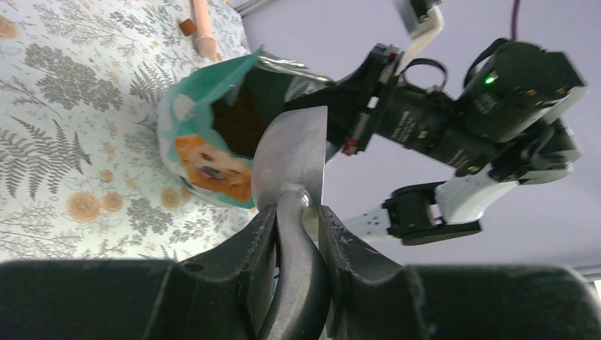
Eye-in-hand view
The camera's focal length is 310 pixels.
quick q: the point at (522, 137) under 60 cm from the cam? Yes or no?
Answer:
Yes.
I need the actual distance from the metal scoop at (290, 151) to the pet food at (237, 120), not the on-screen one.
Answer:
From the metal scoop at (290, 151) to the pet food at (237, 120) it is 16.8 cm.
Which one is farther, camera-wise: the metal scoop at (290, 151) or the pet food at (237, 120)?
Answer:
Given the metal scoop at (290, 151) and the pet food at (237, 120), the farther one from the lens is the pet food.
Which is nearer to the camera, would you say: the point at (145, 169) or the point at (422, 40)?
Answer:
Of the point at (145, 169) and the point at (422, 40), the shallower in depth is the point at (422, 40).
